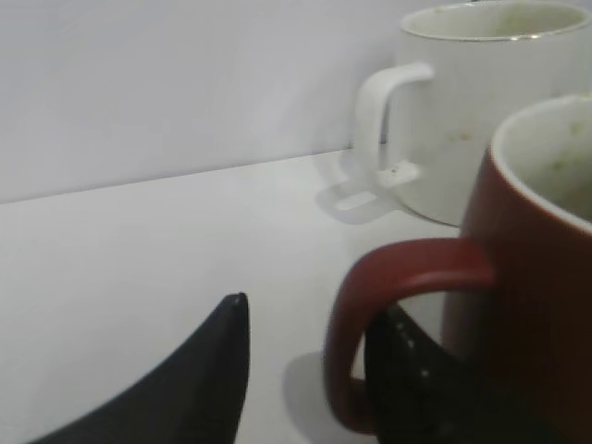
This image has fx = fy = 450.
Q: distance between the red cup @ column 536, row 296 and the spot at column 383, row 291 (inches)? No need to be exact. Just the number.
1
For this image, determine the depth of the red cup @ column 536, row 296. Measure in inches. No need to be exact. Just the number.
3
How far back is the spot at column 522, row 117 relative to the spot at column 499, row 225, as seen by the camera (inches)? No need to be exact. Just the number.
1
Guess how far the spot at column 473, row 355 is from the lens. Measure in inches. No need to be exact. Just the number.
4
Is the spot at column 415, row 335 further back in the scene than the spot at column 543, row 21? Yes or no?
no
